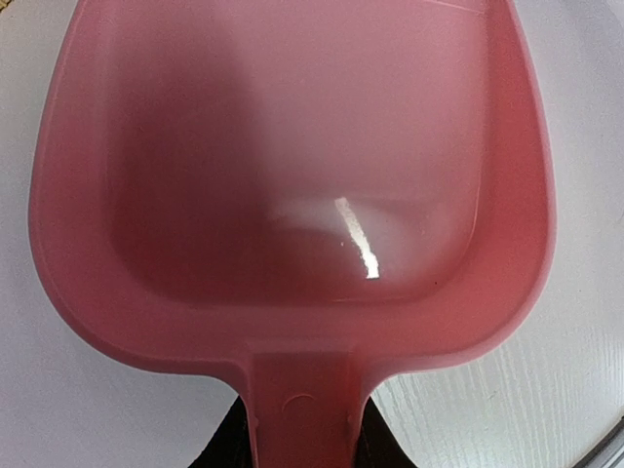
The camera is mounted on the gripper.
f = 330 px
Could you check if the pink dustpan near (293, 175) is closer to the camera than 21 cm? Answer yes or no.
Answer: Yes
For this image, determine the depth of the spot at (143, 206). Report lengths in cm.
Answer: 9.7
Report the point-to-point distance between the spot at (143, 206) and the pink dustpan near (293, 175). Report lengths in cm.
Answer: 4.9
